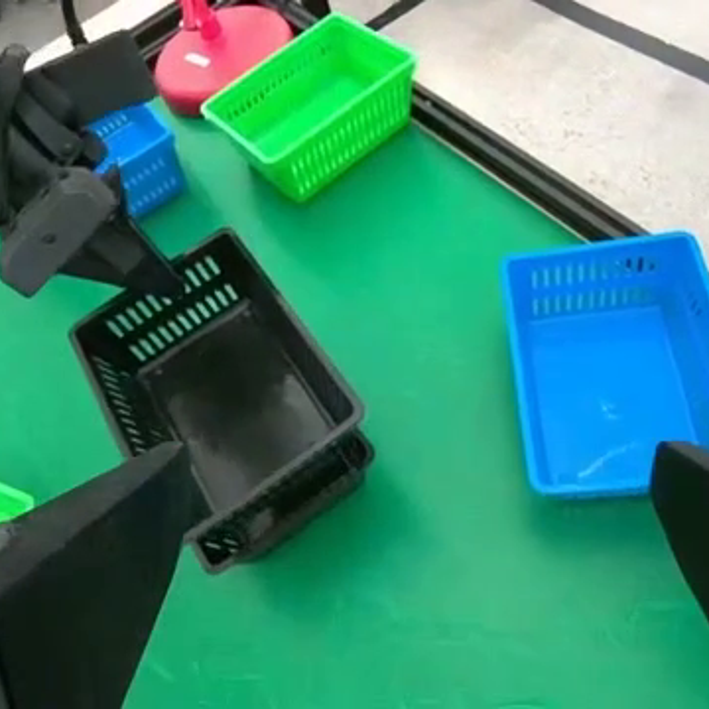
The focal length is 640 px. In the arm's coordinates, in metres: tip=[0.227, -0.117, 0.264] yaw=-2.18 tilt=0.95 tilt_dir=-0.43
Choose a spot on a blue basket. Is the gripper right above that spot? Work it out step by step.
Blue basket: at (629, 381)
Going straight down, the gripper lands at: (505, 665)
Gap right in the image ~ 0.094 m
Gap up in the image ~ 0.157 m
Image right, in the arm's axes = (cos(yaw), sin(yaw)) = (cos(-2.18), sin(-2.18)) = (-0.572, -0.820)
Image up, in the arm's axes = (-sin(yaw), cos(yaw)) = (0.820, -0.572)
Move = gap right * image right + gap up * image up = 0.094 * (-0.572, -0.820) + 0.157 * (0.820, -0.572) = (0.075, -0.167) m
New position = tip + move = (0.227, -0.117) + (0.075, -0.167) = (0.302, -0.284) m
Distance to move = sqrt(0.075**2 + (-0.167)**2) = 0.183 m
Lined up (within 0.02 m)? 0.183 >= 0.02, so no
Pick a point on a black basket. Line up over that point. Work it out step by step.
Black basket: at (213, 377)
Going straight down, the gripper lands at: (505, 665)
Gap right in the image ~ -0.178 m
Gap up in the image ~ 0.188 m
Image right, in the arm's axes = (cos(yaw), sin(yaw)) = (cos(-2.18), sin(-2.18)) = (-0.572, -0.820)
Image up, in the arm's axes = (-sin(yaw), cos(yaw)) = (0.820, -0.572)
Move = gap right * image right + gap up * image up = -0.178 * (-0.572, -0.820) + 0.188 * (0.820, -0.572) = (0.256, 0.038) m
New position = tip + move = (0.227, -0.117) + (0.256, 0.038) = (0.483, -0.079) m
Distance to move = sqrt(0.256**2 + 0.038**2) = 0.259 m
Lined up already (within 0.02 m)? 0.259 >= 0.02, so no
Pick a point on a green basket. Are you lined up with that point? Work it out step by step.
Green basket: at (306, 144)
Going straight down, the gripper lands at: (505, 665)
Gap right in the image ~ -0.103 m
Gap up in the image ~ 0.355 m
Image right, in the arm's axes = (cos(yaw), sin(yaw)) = (cos(-2.18), sin(-2.18)) = (-0.572, -0.820)
Image up, in the arm's axes = (-sin(yaw), cos(yaw)) = (0.820, -0.572)
Move = gap right * image right + gap up * image up = -0.103 * (-0.572, -0.820) + 0.355 * (0.820, -0.572) = (0.350, -0.119) m
New position = tip + move = (0.227, -0.117) + (0.350, -0.119) = (0.577, -0.236) m
Distance to move = sqrt(0.350**2 + (-0.119)**2) = 0.370 m
Lined up (within 0.02 m)? 0.370 >= 0.02, so no
